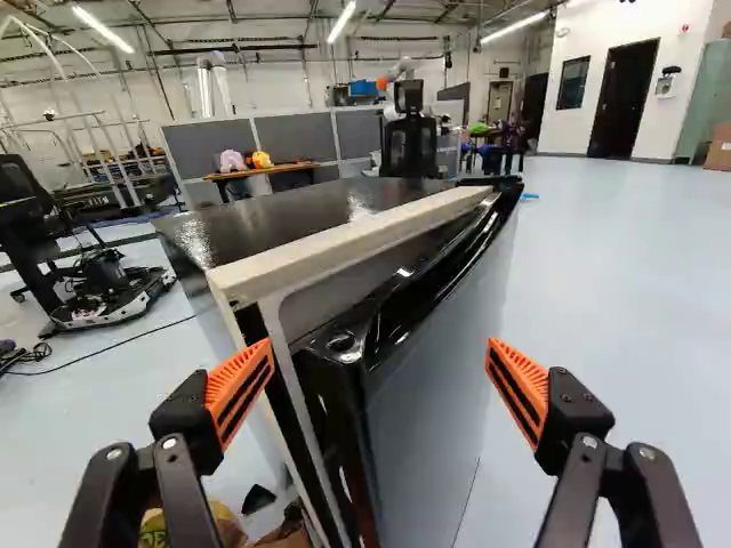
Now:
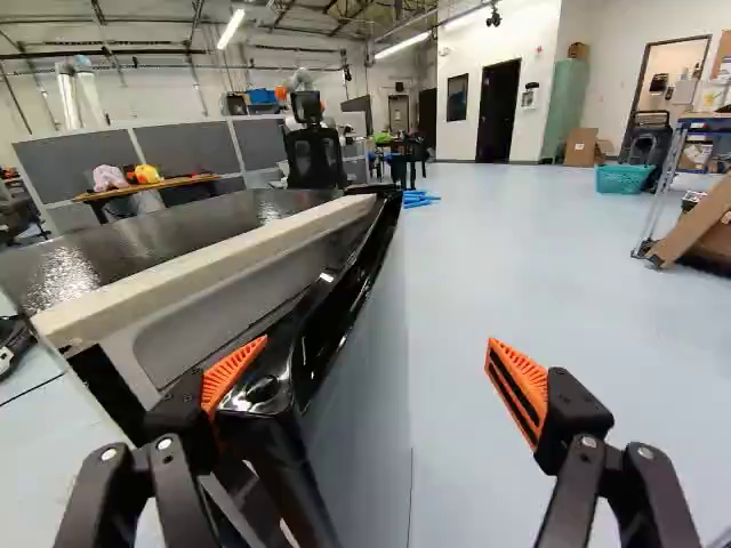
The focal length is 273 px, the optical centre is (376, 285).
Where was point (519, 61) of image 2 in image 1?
[656, 41]
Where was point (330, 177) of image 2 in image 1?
[422, 168]
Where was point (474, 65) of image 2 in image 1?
[598, 47]
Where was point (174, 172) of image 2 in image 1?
[281, 159]
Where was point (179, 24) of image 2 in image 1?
[297, 20]
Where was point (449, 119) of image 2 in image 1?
[559, 107]
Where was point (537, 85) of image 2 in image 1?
[678, 69]
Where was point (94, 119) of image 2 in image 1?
[223, 108]
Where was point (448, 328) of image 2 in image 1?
[533, 340]
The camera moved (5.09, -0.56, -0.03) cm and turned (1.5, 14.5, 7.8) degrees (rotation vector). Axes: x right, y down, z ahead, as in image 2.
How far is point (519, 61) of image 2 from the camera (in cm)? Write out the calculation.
Same point in image 1: (656, 41)
Lens distortion: too large to triangulate
Estimated depth ≈ 531.3 cm
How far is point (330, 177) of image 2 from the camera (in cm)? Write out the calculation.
Same point in image 1: (422, 168)
Lens distortion: small
Corrected for the turn = (422, 168) rotated by (-1.5, -14.5, -7.8) degrees = (337, 176)
Parallax in x = 337 − 330 = 7 px, too small to triangulate
Estimated depth ≈ 196.4 cm
